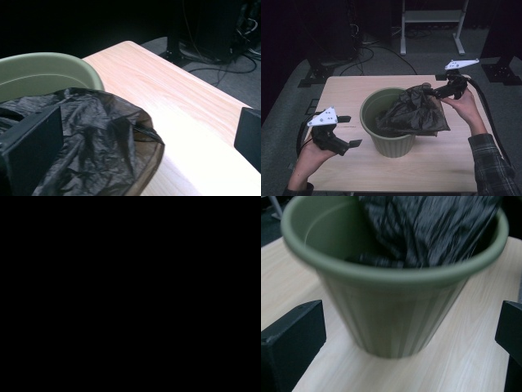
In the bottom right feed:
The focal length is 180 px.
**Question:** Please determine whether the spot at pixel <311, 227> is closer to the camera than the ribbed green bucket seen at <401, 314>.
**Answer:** No.

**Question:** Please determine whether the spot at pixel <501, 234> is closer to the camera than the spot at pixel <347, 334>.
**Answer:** Yes.

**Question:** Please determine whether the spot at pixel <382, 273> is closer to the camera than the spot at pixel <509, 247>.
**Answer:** Yes.

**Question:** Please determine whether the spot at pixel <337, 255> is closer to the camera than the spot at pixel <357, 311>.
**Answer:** No.

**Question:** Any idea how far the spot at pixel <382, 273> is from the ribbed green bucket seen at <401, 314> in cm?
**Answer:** 5.9cm.

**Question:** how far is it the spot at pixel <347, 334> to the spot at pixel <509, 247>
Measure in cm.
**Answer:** 47.8cm.

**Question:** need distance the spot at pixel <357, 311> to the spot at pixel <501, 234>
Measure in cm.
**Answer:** 14.5cm.

